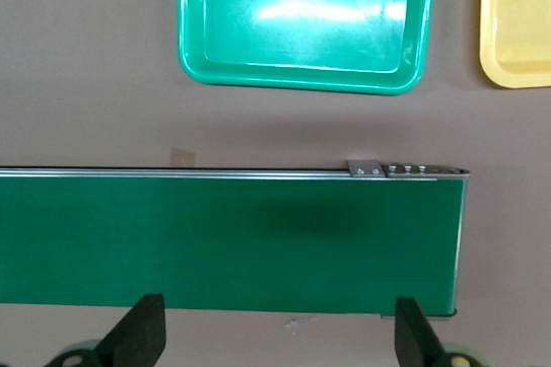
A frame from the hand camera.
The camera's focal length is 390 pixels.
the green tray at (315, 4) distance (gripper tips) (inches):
13.1
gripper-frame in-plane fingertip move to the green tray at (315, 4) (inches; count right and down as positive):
0.7, -7.7
